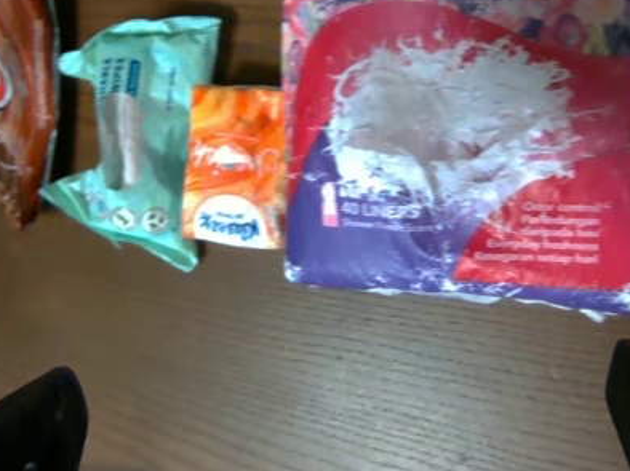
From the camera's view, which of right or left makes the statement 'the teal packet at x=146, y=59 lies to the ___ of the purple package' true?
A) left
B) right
A
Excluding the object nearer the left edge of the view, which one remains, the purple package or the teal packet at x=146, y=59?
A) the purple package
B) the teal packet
A
